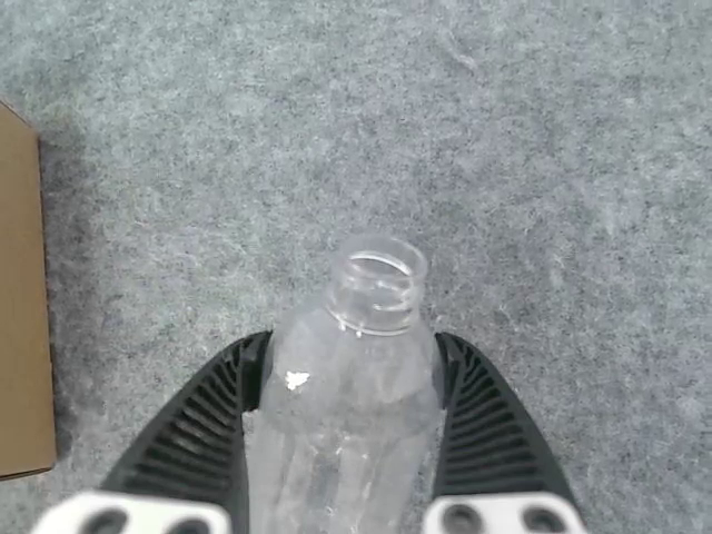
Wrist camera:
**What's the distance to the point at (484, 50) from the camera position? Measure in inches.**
9.8 inches

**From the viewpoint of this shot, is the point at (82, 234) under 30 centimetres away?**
Yes

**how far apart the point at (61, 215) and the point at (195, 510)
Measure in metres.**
0.207 metres

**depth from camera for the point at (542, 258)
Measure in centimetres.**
21.7 centimetres

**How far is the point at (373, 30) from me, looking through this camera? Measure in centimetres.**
25.7 centimetres

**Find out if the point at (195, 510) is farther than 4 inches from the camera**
No

